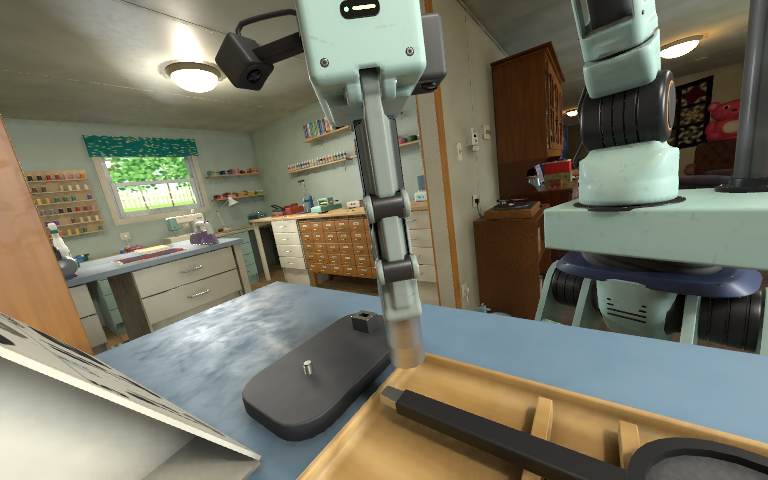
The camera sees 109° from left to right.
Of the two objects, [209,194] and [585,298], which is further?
[209,194]

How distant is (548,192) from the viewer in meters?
2.303

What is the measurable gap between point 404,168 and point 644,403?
283.8 centimetres

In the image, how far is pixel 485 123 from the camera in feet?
7.455

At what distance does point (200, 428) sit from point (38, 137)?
423.8cm

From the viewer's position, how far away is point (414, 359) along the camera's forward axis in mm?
205

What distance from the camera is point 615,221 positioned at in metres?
0.453

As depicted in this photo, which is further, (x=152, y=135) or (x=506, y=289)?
(x=152, y=135)

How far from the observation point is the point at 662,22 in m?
2.618

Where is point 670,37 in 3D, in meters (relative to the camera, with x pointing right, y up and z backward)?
(3.112, 2.200, -3.027)

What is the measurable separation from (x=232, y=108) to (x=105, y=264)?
2.330 m

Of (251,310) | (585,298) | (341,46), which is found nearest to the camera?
(341,46)

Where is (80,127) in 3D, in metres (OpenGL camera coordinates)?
(-3.193, 1.183, -2.931)

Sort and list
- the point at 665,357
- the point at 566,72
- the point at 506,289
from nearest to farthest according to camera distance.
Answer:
the point at 665,357 → the point at 506,289 → the point at 566,72

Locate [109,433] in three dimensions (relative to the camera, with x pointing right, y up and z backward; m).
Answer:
(-0.209, -0.147, -0.212)

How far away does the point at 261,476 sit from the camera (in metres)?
0.218

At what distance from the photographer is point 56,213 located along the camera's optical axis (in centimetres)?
279.4

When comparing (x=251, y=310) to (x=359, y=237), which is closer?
(x=251, y=310)

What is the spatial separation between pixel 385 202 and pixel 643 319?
0.640 metres

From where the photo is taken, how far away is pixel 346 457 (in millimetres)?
216

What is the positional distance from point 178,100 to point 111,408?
3.454m

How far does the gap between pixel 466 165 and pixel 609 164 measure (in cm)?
152.8

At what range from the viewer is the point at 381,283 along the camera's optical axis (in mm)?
171
